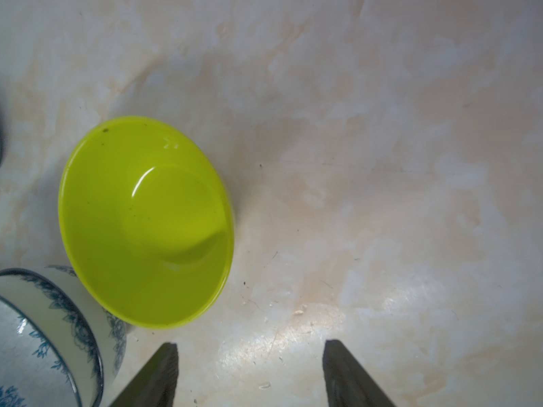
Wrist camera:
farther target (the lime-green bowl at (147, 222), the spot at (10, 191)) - the spot at (10, 191)
